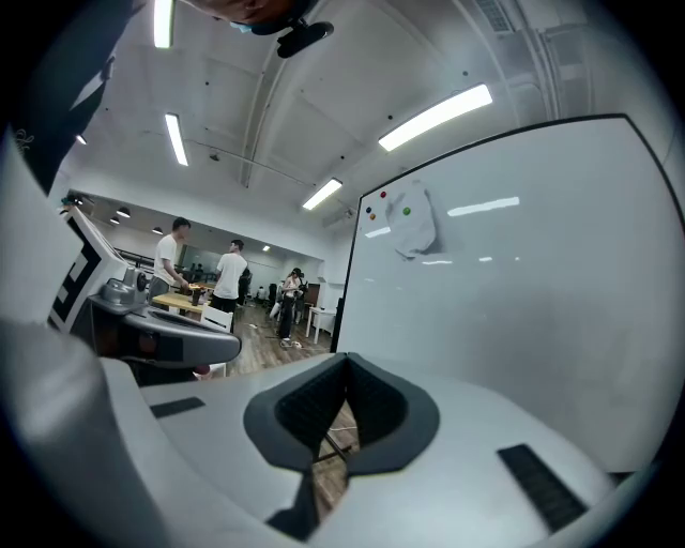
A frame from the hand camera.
Q: Which one is deeper in the image, the spot at pixel (379, 132) or the spot at pixel (382, 158)?
A: The spot at pixel (382, 158).
Q: depth of the spot at pixel (211, 244)
A: 4.03 m.
Q: need distance the spot at pixel (457, 253) to the spot at pixel (211, 244)
A: 5.76 m.
Q: How far are the spot at pixel (379, 132) and the spot at pixel (261, 217) from each other?
A: 3.16 m.
Q: At what distance from the camera does the spot at pixel (274, 240) appear?
A: 3.78 m.
Q: How far do you reckon the spot at pixel (382, 158) is from the spot at pixel (274, 240)?
A: 3.01 m.
Q: Could you estimate how far the spot at pixel (457, 253) is from the camera?
A: 0.40 m.
